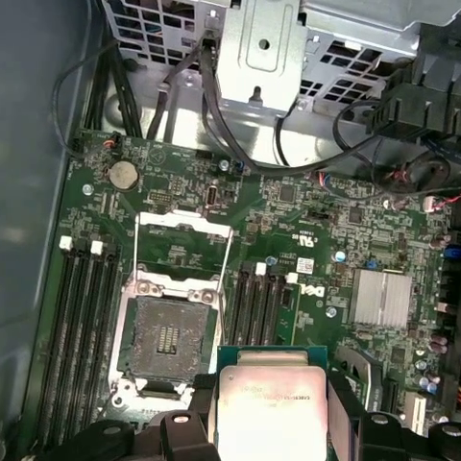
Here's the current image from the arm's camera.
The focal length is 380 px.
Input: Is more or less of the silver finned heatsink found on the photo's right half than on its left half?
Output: More.
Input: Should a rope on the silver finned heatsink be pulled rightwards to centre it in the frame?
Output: No.
